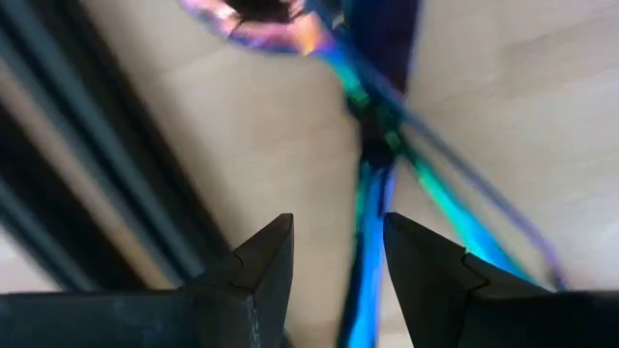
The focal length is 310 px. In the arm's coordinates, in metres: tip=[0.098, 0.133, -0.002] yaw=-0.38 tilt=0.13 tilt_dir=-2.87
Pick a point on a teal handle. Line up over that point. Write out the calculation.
Teal handle: pixel (368, 241)
Where the gripper would land: (341, 210)
Error right in the picture ~ 0.011 m
Error up in the picture ~ -0.014 m
Picture right, in the arm's axes = (cos(yaw), sin(yaw)) = (cos(-0.38), sin(-0.38)) = (0.929, -0.371)
Picture up, in the arm's axes = (-sin(yaw), cos(yaw)) = (0.371, 0.929)
Move = error right * picture right + error up * picture up = 0.011 * (0.929, -0.371) + (-0.014) * (0.371, 0.929) = (0.005, -0.017) m
Goal = tip + move = (0.098, 0.133) + (0.005, -0.017) = (0.103, 0.116) m
Length of the move = sqrt(0.005**2 + (-0.017)**2) = 0.018 m
Lined up before moving (within 0.02 m)? 0.018 < 0.02, so yes
